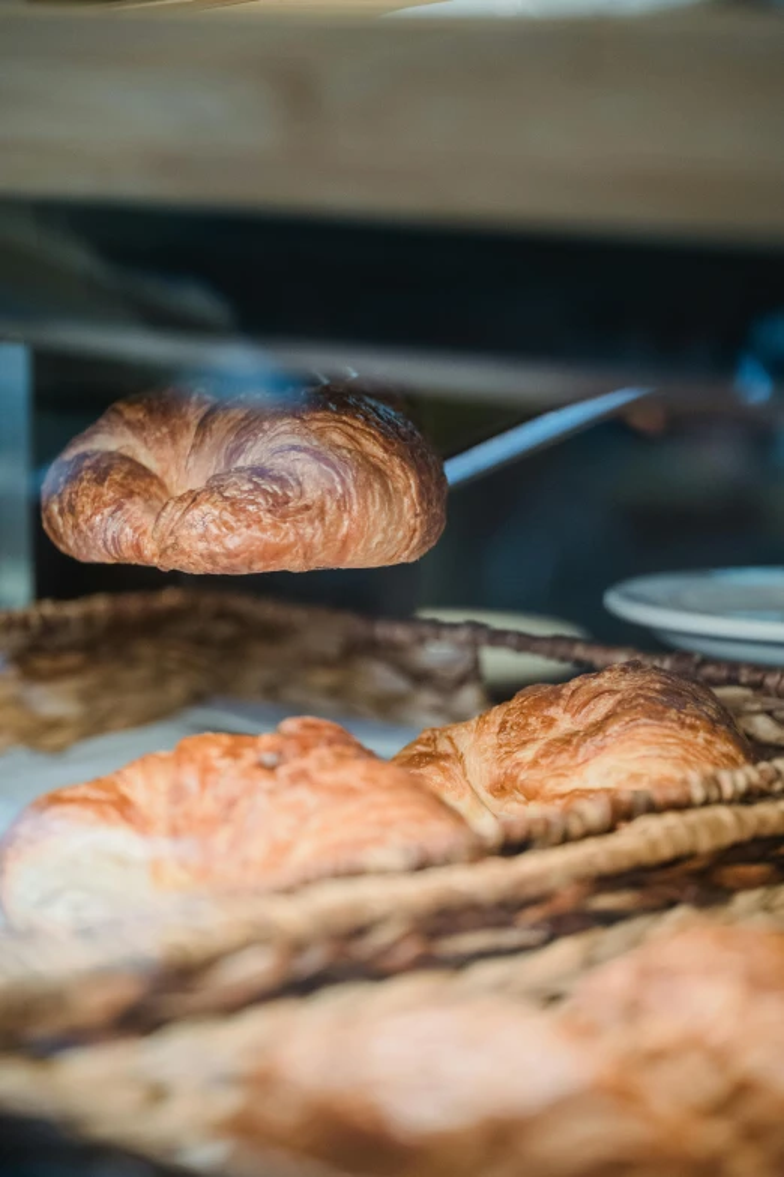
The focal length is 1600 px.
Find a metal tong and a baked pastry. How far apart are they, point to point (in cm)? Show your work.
Metal tong: pixel (536, 435), depth ≈ 56.7 cm
Baked pastry: pixel (247, 486), depth ≈ 49.8 cm
Gap across the image ≈ 9.9 cm
Depth gap = 56.7 - 49.8 = 6.9 cm
Straight-line distance = √(gap across the image² + depth gap²) = √(9.9² + 6.9²) = 12.1 cm
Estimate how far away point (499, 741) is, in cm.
53.3
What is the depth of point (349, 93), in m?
0.363
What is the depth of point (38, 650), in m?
0.650
